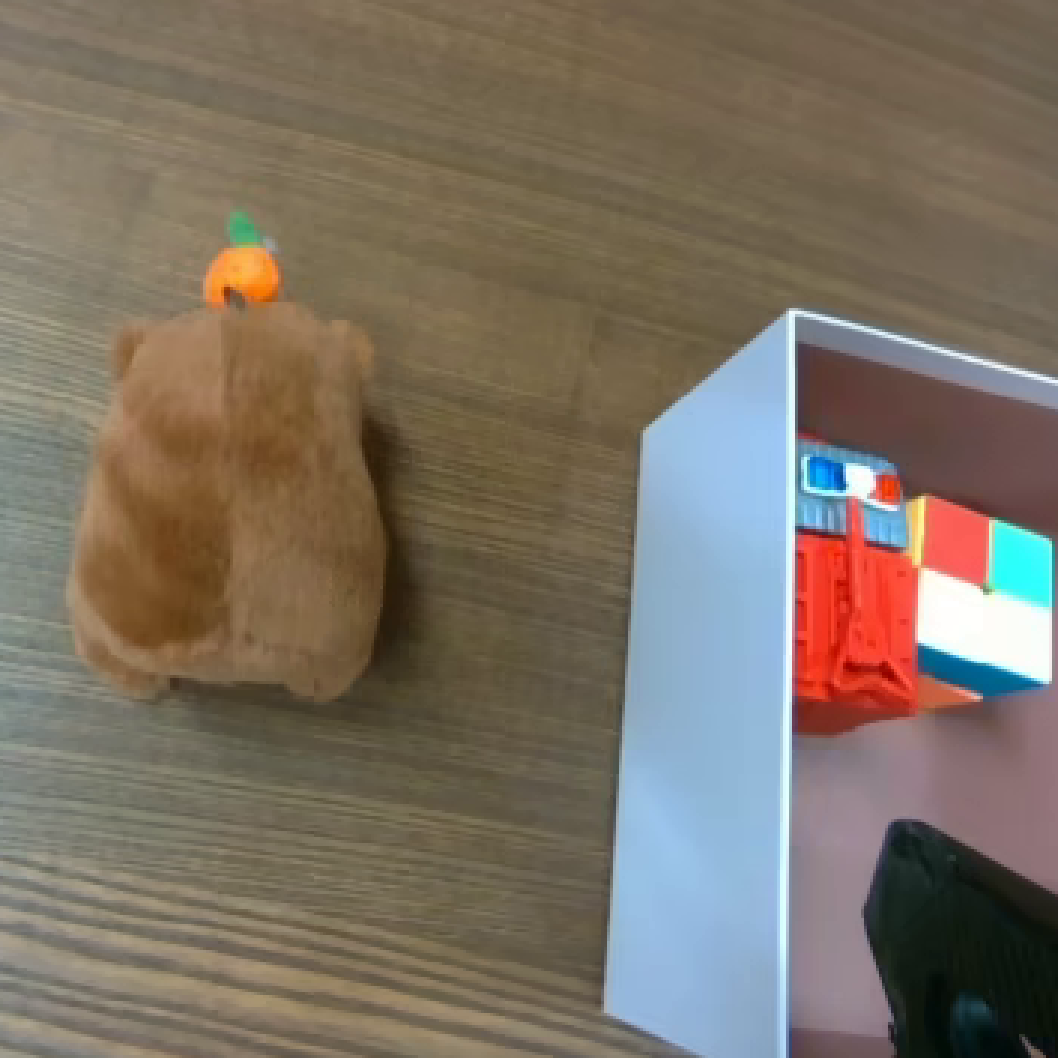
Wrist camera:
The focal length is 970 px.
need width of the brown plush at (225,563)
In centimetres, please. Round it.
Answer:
approximately 7 cm
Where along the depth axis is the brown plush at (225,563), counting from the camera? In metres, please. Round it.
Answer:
approximately 0.22 m
